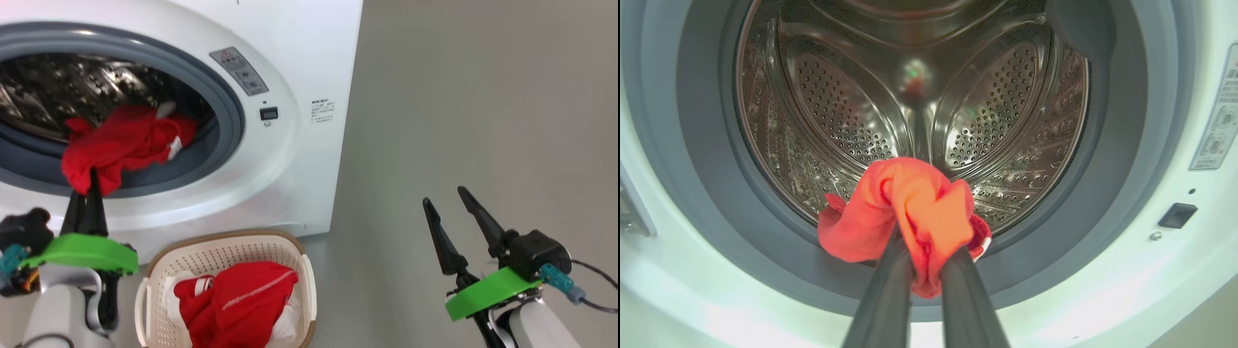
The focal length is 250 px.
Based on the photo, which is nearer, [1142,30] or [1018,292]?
[1142,30]

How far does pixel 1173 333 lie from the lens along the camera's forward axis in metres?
0.208

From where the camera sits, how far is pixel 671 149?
0.155 m

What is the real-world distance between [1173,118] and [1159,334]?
0.202m

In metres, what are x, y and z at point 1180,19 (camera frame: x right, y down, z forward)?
(0.133, -0.082, 0.126)

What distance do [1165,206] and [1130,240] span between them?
0.119ft

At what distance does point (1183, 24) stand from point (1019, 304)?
237 millimetres

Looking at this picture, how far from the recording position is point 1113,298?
0.718 ft

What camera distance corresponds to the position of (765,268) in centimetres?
21.5

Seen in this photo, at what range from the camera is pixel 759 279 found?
219mm

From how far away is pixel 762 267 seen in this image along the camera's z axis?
214mm

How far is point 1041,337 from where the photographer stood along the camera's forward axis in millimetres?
256

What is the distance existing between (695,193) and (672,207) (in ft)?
0.064

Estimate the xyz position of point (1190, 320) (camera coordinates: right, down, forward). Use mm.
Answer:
(229, 128, 201)

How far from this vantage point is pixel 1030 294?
0.230 metres

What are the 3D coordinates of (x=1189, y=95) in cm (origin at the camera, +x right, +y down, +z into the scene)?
(15.5, -4.7, 14.3)

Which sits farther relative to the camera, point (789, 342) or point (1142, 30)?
point (789, 342)

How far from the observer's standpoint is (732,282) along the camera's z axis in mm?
217

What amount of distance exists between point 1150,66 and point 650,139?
0.999 ft

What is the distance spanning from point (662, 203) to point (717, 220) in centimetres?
3.7

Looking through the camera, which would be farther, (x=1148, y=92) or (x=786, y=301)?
(x=786, y=301)
